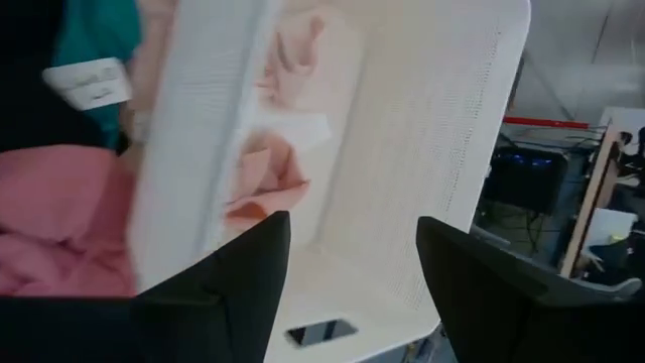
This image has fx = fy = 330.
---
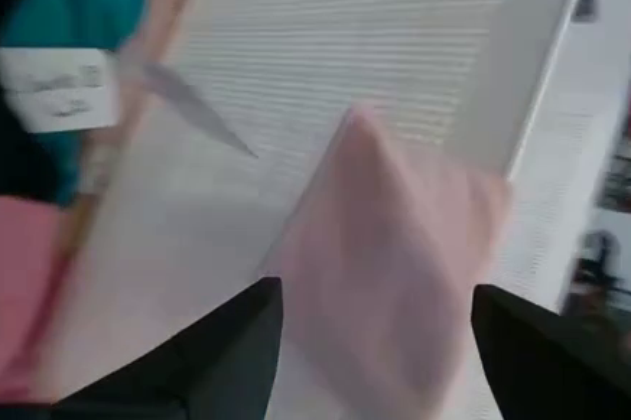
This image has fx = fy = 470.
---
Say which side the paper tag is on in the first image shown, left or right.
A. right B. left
B
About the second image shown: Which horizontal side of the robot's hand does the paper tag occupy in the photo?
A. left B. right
A
